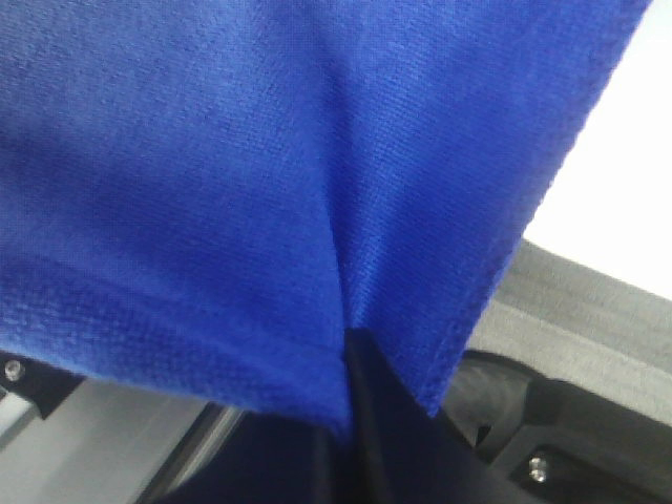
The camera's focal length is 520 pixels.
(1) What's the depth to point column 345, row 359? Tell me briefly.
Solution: Roughly 102 millimeters.
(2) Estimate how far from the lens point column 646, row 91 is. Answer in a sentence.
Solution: The depth is 169 millimeters.
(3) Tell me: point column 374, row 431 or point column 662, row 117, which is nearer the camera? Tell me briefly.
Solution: Looks like point column 374, row 431.
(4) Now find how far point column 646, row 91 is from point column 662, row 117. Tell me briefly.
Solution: Best guess: 10 millimeters.
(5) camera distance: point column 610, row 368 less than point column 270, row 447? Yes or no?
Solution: No
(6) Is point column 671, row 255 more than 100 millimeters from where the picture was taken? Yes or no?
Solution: Yes
